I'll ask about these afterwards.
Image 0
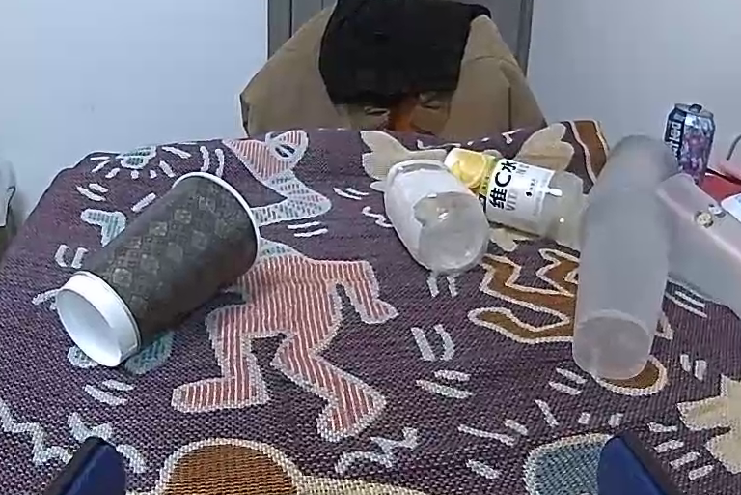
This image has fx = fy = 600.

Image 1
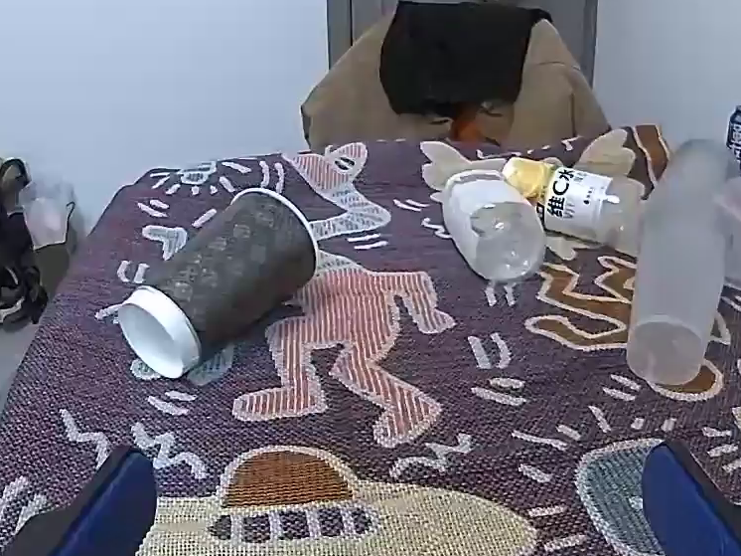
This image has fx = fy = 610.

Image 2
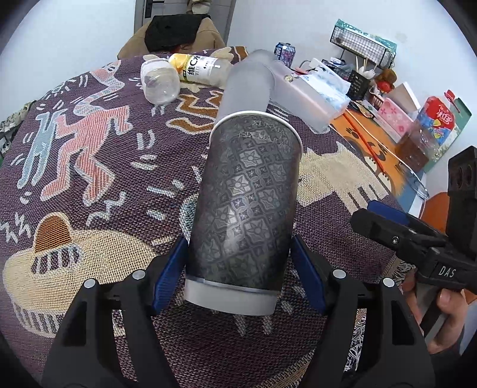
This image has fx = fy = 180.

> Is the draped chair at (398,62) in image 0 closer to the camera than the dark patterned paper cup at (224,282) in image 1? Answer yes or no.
no
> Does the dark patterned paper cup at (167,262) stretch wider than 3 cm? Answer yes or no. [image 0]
yes
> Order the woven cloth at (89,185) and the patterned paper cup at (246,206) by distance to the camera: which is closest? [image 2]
the patterned paper cup
